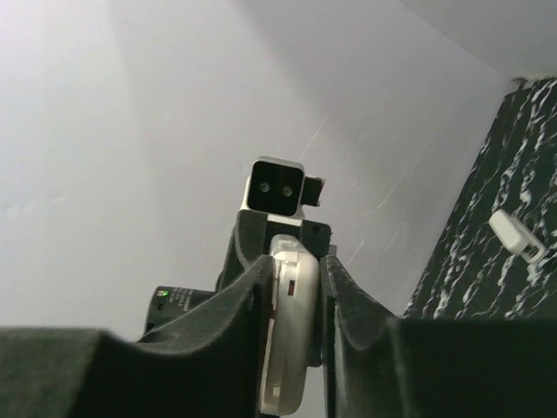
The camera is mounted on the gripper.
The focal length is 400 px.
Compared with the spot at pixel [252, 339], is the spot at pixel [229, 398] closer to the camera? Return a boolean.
true
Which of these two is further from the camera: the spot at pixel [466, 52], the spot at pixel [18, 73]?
the spot at pixel [466, 52]
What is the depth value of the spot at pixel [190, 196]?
72.3 cm
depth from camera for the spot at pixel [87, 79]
68.5 cm
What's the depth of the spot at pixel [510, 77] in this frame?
78.5 cm
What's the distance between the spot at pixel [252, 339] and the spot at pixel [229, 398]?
2.9 cm
